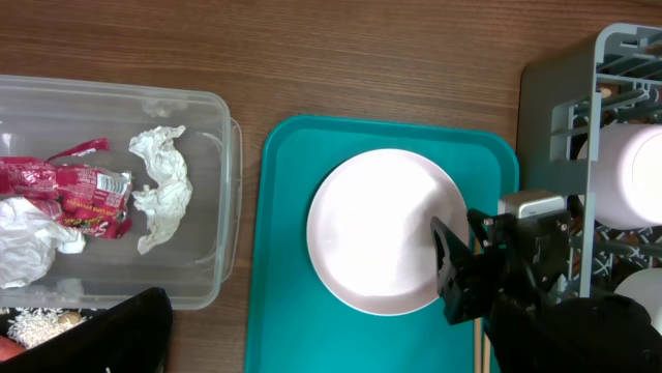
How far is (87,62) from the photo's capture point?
38.0 centimetres

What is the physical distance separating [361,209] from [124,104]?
26.7 cm

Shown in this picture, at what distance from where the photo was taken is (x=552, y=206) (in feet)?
0.811

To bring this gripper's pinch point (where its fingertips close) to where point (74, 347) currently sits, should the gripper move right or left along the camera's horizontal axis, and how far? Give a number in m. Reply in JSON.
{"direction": "left", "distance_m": 0.047}

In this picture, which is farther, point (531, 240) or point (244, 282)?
point (244, 282)

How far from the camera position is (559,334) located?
69mm

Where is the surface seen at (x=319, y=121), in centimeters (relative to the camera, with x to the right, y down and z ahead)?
(-1.5, -7.5, 38.6)

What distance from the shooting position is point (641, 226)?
1.124 ft

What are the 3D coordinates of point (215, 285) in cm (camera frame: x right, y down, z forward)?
(-9.8, 8.2, 28.2)

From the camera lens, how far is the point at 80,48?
1.247 ft

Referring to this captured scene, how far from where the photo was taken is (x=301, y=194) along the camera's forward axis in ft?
1.286

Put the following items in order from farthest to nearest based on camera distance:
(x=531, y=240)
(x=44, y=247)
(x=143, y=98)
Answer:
(x=44, y=247), (x=143, y=98), (x=531, y=240)

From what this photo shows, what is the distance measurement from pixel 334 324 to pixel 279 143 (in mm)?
220

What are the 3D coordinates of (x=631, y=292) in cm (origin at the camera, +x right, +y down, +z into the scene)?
(32.2, 11.3, 35.7)

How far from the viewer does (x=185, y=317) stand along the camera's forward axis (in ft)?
1.247

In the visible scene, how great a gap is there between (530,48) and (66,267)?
0.606 metres

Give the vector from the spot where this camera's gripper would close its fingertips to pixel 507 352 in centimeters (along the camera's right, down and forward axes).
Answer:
(4.7, 0.9, -0.8)

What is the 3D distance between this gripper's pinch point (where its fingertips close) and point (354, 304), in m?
0.296

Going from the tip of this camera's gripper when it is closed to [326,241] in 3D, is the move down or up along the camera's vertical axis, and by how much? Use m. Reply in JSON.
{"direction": "down", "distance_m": 0.029}

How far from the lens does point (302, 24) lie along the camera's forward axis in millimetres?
401

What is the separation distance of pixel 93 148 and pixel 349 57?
30.2 cm

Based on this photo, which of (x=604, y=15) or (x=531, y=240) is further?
(x=604, y=15)

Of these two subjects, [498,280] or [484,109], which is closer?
[498,280]

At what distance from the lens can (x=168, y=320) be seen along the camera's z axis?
0.313 feet

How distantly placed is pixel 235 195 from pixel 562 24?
464 millimetres

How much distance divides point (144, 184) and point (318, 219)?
7.63 inches

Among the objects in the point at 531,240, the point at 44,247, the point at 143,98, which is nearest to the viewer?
the point at 531,240
